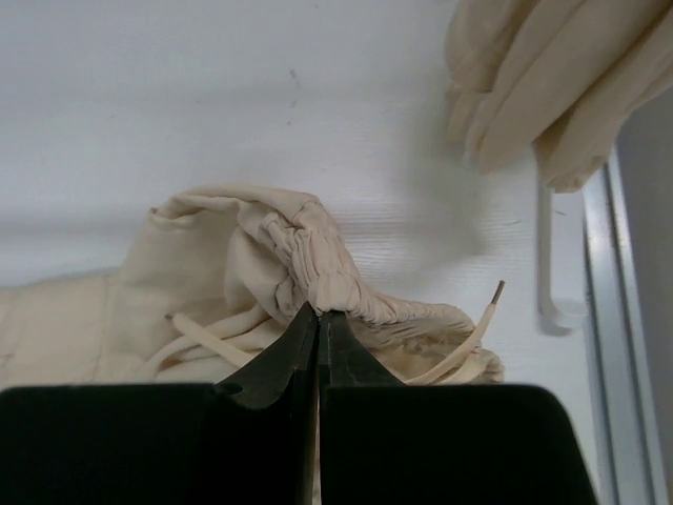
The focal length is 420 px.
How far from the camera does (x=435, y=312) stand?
0.171 meters

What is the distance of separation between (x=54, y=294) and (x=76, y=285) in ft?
0.061

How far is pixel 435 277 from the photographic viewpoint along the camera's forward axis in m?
0.369

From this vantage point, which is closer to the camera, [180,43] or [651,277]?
[651,277]

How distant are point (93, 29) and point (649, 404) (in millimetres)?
644

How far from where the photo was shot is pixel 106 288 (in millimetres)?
354

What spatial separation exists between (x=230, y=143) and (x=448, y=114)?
0.212 metres

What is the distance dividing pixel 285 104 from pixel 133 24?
0.189 m

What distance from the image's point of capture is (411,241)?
1.233ft

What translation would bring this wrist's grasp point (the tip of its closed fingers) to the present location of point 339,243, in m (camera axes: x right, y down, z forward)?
(0.005, -0.024, 0.008)

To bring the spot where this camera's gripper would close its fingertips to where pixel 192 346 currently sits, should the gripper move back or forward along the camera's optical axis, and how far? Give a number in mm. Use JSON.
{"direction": "forward", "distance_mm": 103}

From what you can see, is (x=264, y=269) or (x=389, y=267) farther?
(x=389, y=267)

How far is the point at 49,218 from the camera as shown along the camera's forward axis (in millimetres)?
385

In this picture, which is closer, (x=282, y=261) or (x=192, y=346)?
(x=282, y=261)

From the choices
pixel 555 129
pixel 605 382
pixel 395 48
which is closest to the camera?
pixel 555 129

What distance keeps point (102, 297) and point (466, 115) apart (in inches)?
14.18

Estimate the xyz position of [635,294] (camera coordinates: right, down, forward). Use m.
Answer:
(0.273, 0.035, 0.378)

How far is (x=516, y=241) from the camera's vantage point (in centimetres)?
37.4

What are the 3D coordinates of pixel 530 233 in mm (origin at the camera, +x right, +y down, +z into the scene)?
(174, -20, 376)

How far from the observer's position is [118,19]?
43.1 centimetres

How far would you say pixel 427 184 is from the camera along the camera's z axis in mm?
387

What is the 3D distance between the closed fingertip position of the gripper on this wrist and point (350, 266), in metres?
0.018

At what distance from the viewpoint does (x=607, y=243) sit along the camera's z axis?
38.5cm

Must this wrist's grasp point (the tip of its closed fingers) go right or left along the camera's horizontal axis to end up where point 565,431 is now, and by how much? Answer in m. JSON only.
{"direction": "right", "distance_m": 0.023}

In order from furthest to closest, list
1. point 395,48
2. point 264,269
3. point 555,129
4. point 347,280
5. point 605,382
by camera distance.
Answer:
point 395,48, point 605,382, point 555,129, point 264,269, point 347,280

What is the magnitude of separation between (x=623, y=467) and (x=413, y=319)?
1.024ft

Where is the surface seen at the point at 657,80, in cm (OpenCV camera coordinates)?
(12.9, -7.1, 16.6)
